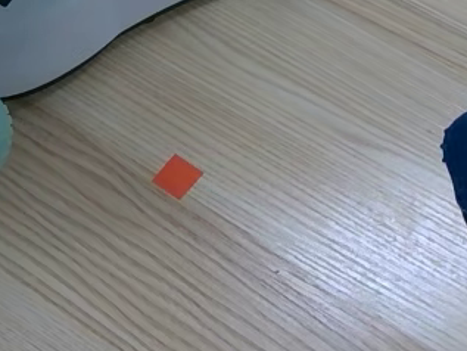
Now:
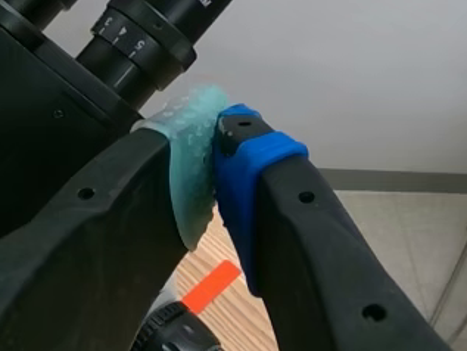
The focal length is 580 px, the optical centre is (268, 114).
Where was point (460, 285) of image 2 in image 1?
out of view
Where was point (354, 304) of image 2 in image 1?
on the gripper
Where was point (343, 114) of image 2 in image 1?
out of view
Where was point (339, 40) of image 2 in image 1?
out of view
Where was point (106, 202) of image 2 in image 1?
on the gripper
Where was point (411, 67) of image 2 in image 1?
out of view
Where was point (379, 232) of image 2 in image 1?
out of view
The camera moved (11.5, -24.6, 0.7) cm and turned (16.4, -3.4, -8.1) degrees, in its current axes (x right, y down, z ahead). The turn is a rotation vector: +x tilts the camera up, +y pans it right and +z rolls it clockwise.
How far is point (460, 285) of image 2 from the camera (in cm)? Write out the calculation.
In image 1: out of view, so can't triangulate
Estimated depth ≈ 148.5 cm
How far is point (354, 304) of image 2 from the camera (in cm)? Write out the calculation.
In image 1: it moves with the camera, so can't triangulate
Estimated depth ≈ 6.7 cm
